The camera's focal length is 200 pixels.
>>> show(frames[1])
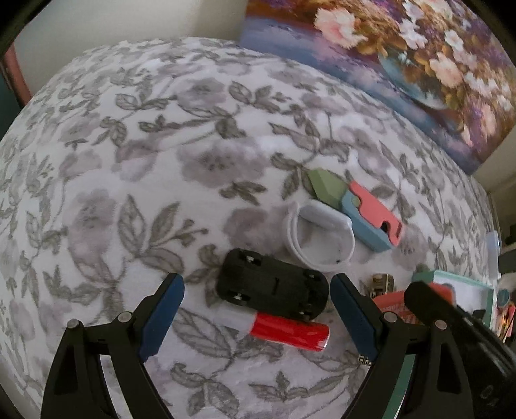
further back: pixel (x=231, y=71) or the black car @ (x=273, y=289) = pixel (x=231, y=71)
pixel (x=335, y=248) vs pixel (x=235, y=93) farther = pixel (x=235, y=93)
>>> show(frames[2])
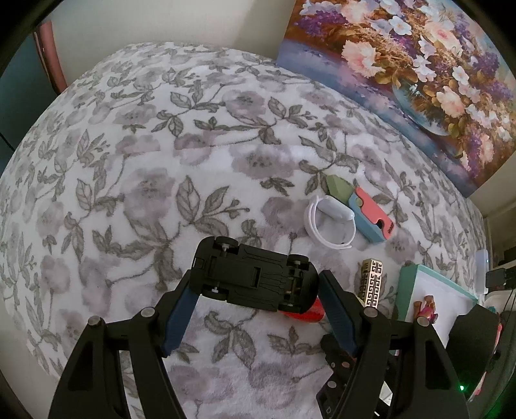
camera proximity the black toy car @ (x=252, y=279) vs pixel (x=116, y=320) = black toy car @ (x=252, y=279)
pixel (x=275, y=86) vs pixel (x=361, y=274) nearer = pixel (x=361, y=274)
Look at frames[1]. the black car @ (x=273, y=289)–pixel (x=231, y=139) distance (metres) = 0.133
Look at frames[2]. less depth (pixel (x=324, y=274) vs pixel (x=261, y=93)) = pixel (x=324, y=274)
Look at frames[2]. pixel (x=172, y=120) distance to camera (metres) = 0.224
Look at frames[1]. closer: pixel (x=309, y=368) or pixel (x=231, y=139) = pixel (x=309, y=368)
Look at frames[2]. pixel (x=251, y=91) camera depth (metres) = 0.265
